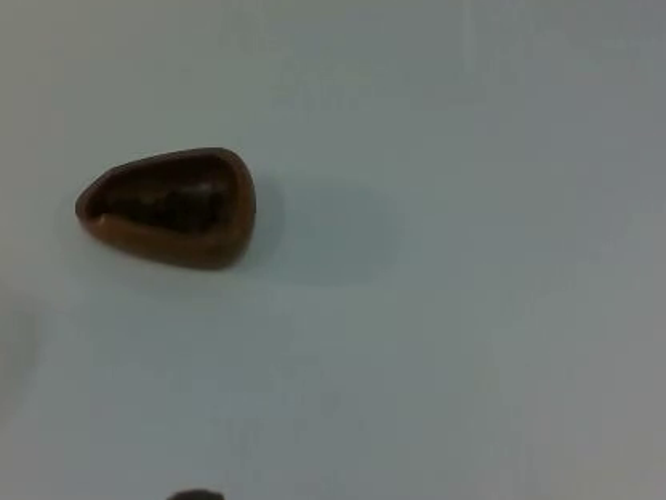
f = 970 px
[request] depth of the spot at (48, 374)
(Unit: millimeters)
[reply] approx. 455 mm
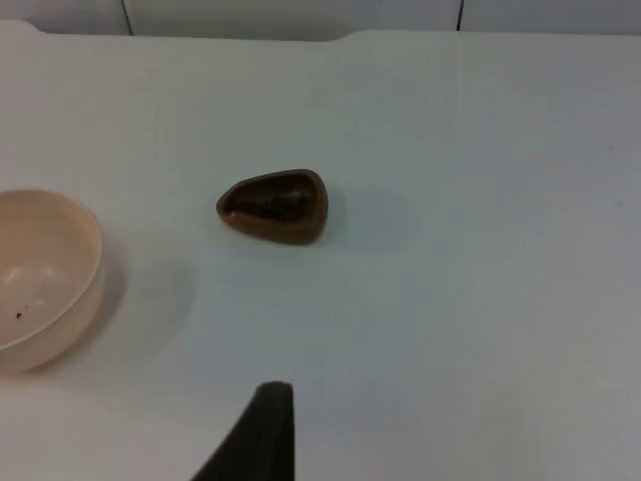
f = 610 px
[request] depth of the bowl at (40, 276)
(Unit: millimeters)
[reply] approx. 495 mm
